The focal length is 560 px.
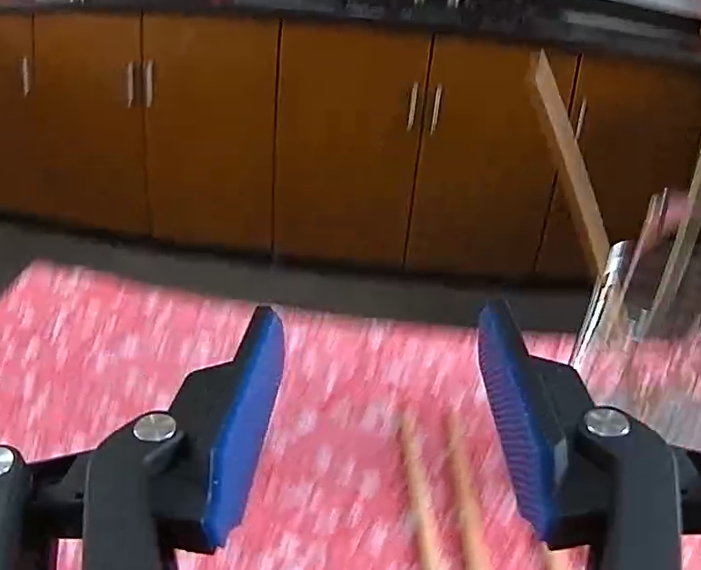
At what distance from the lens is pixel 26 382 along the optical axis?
1.131 feet

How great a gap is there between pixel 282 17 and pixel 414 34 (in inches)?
12.61

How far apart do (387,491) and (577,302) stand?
4.510 feet

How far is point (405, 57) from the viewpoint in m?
1.251

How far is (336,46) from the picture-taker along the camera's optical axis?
4.103ft

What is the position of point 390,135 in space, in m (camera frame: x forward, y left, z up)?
(1.365, -0.099, 0.373)

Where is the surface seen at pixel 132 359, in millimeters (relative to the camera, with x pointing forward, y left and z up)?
(385, 157, -59)

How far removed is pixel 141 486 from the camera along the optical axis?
71 mm

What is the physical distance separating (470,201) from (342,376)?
3.735ft

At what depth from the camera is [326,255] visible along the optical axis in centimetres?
158.4

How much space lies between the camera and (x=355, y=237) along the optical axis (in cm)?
154.5

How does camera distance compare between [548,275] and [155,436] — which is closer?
[155,436]

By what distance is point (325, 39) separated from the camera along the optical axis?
1242mm

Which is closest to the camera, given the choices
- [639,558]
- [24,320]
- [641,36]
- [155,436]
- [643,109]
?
[639,558]

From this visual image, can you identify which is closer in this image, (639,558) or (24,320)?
(639,558)

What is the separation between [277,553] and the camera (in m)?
0.276

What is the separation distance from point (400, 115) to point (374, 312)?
0.508m

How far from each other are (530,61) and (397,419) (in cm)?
113.3

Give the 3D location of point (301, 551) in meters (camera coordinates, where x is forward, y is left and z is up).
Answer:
(0.279, 0.027, -0.145)

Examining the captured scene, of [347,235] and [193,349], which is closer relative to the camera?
[193,349]

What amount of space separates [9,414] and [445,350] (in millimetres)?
320

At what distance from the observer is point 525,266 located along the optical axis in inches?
61.21

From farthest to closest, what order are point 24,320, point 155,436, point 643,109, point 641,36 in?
point 641,36 → point 643,109 → point 24,320 → point 155,436
